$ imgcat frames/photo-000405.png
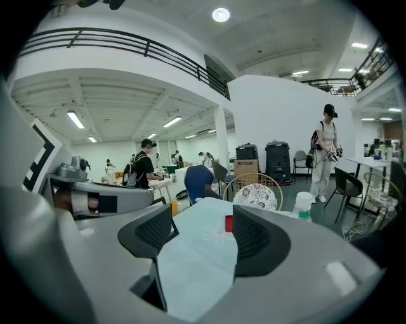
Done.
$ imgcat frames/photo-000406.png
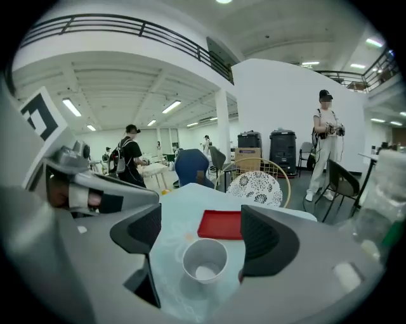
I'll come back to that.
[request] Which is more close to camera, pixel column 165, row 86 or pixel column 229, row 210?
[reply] pixel column 229, row 210
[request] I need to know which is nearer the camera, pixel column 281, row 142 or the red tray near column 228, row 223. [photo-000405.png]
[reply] red tray near column 228, row 223
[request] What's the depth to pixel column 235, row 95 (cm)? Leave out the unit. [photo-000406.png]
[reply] 277
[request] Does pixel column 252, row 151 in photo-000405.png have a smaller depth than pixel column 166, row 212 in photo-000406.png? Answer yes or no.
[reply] No
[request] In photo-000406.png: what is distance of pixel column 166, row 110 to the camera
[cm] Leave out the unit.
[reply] 328
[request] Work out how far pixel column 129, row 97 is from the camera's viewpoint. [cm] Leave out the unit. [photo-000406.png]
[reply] 221
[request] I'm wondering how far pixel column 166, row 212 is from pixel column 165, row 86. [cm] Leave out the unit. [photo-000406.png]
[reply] 307
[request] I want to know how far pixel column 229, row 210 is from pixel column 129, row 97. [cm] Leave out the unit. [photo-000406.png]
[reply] 367
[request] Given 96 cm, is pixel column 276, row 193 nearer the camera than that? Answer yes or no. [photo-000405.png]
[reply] No
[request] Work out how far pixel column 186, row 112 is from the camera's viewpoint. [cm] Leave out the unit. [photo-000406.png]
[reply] 456
